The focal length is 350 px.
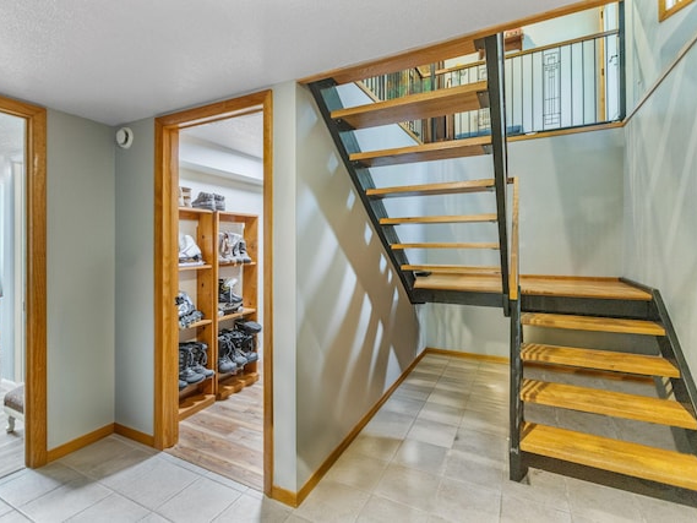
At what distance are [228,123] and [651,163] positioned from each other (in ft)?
10.2

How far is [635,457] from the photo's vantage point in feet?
5.65

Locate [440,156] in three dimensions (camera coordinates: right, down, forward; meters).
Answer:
(0.55, -0.64, 2.13)

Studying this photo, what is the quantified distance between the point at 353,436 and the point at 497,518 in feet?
3.30

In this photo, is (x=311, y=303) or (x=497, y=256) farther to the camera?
(x=497, y=256)

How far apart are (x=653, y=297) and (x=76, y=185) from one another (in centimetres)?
391

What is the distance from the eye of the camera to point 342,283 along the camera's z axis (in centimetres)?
229

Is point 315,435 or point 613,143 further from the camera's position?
point 613,143

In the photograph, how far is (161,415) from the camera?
7.51 ft

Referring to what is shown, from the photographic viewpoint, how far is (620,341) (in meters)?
3.59

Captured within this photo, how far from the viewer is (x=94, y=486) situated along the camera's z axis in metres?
1.90

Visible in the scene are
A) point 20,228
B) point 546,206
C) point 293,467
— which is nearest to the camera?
point 293,467

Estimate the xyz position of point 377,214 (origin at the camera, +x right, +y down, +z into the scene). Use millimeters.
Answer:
(225, -365, 2736)

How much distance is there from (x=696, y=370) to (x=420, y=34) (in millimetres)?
2143

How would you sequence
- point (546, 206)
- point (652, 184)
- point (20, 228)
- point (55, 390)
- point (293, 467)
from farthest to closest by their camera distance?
1. point (546, 206)
2. point (20, 228)
3. point (652, 184)
4. point (55, 390)
5. point (293, 467)

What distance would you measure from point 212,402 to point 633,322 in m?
3.27

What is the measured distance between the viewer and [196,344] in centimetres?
296

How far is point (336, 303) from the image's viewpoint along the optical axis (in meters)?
2.21

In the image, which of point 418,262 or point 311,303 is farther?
point 418,262

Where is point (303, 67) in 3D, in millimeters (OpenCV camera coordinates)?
(-223, -942, 1688)

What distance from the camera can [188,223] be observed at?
120 inches

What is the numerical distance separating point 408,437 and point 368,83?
267 centimetres

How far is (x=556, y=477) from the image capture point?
6.84 ft
